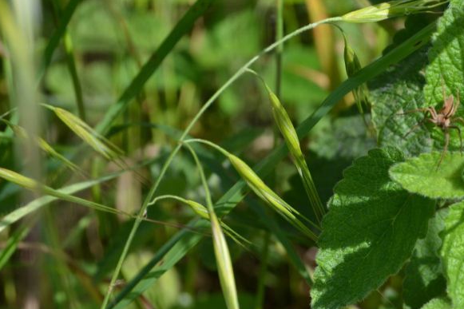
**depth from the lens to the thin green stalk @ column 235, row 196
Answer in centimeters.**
It's roughly 37.5 cm from the lens.

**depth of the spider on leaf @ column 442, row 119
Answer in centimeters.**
It's roughly 33.7 cm from the lens.

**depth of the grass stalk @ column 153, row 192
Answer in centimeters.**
It's roughly 35.5 cm from the lens.

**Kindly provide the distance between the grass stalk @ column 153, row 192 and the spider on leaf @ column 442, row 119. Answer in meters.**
Best guess: 0.087 m.

